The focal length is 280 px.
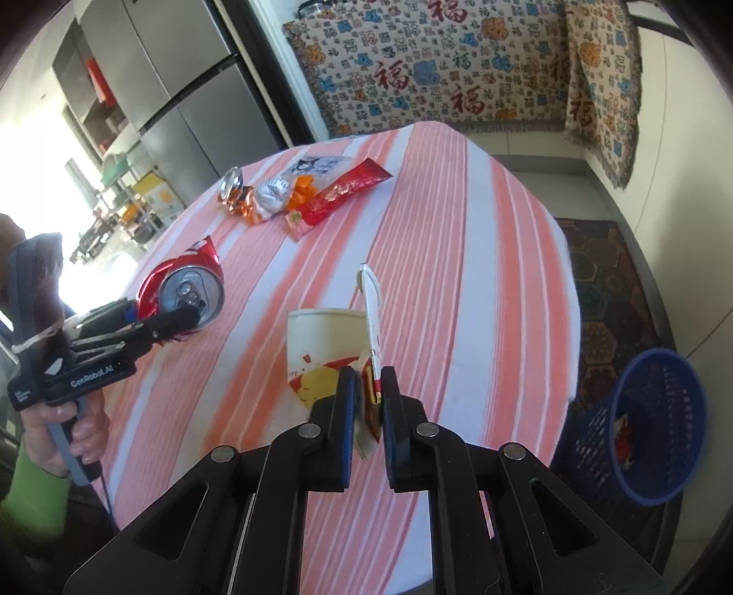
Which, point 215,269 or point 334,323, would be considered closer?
point 334,323

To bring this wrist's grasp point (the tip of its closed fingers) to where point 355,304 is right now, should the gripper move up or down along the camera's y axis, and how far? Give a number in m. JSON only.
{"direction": "up", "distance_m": 0.035}

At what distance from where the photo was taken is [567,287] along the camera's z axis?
162mm

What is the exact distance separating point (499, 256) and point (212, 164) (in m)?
1.261

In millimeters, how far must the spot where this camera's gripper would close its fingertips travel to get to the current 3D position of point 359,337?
27

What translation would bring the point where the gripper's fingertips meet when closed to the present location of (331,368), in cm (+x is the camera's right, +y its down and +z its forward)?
(-1.8, -0.1, 1.8)

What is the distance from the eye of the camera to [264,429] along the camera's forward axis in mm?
172

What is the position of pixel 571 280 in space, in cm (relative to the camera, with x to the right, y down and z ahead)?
(15.5, -1.6, 16.9)

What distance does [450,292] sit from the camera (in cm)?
18.6

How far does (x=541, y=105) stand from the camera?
0.603m

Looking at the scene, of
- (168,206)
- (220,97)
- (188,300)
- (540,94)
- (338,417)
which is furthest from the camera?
(168,206)

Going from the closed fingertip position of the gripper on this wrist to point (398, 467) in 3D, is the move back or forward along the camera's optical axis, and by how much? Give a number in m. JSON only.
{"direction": "back", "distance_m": 0.059}

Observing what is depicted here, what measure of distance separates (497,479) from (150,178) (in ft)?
5.933

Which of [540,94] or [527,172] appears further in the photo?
[527,172]

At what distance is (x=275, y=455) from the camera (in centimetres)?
6.8

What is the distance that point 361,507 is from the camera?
0.127 meters

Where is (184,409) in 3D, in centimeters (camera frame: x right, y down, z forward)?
(-15.8, 9.4, 20.1)

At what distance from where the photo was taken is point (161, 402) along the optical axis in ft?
0.698

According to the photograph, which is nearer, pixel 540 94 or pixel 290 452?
pixel 290 452

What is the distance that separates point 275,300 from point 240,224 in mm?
162

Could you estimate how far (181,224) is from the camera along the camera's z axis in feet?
1.332

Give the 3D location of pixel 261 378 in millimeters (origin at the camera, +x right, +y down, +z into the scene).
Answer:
(-76, 56, 197)

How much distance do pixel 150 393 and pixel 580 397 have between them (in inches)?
28.15

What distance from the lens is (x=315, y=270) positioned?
0.240 metres

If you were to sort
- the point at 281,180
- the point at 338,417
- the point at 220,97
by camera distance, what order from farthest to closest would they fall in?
the point at 220,97
the point at 281,180
the point at 338,417

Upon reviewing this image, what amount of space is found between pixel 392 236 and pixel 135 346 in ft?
0.705

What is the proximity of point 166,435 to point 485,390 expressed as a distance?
26.5 centimetres
